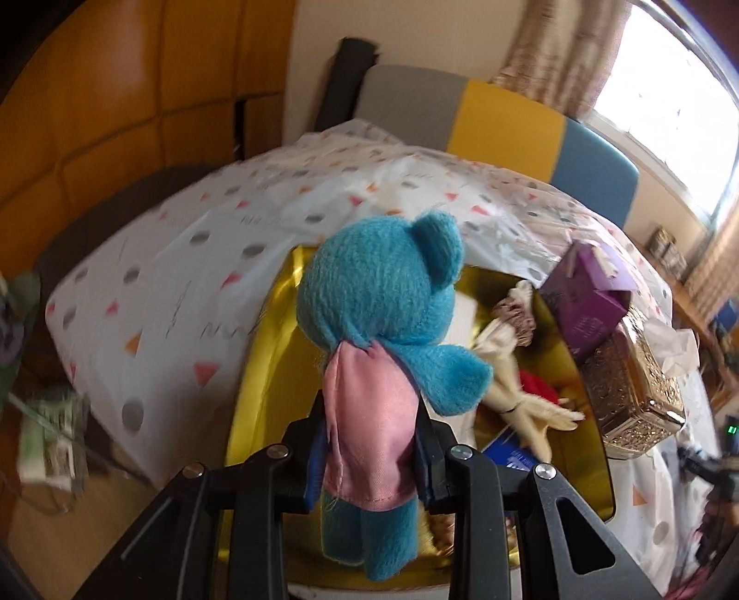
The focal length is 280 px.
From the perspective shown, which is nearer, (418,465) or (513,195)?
(418,465)

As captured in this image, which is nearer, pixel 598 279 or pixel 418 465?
pixel 418 465

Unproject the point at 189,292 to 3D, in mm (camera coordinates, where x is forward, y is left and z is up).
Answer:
(282, 206, 35)

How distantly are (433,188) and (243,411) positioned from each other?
1.736 feet

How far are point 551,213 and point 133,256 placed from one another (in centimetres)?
97.9

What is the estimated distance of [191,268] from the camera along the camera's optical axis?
1.015 feet

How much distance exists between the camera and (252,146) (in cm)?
105.4

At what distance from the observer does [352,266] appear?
0.326 feet

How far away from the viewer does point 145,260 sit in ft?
1.019

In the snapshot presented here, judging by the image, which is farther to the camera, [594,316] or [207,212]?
[207,212]

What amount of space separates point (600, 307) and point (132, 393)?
0.449 m

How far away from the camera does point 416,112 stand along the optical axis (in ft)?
2.615

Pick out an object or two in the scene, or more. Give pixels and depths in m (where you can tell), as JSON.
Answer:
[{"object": "purple tissue box", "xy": [589, 300], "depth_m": 0.207}, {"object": "blue plush bear", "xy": [384, 305], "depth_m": 0.097}, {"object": "ornate gold tissue box", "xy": [633, 393]}, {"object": "cream glove", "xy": [517, 393], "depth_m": 0.168}]

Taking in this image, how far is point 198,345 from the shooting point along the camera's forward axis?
0.771 feet

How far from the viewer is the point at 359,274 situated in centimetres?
9.8

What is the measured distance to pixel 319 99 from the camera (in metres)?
1.063

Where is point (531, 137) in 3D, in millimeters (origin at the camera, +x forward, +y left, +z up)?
(700, -567, 640)

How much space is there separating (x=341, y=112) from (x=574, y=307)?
111.9 centimetres
